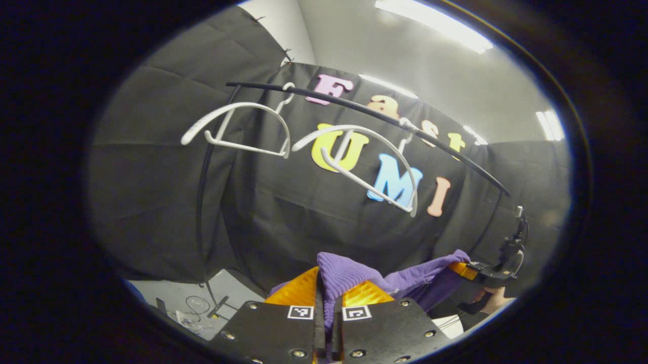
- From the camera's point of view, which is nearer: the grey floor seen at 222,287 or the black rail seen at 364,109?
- the black rail
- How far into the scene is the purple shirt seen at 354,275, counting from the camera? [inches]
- 4.4 inches
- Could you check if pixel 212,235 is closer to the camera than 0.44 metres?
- no
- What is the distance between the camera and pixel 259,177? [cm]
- 92.9 centimetres
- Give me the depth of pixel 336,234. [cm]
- 89.9 centimetres
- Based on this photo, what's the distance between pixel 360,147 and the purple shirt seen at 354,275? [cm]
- 95.3 centimetres
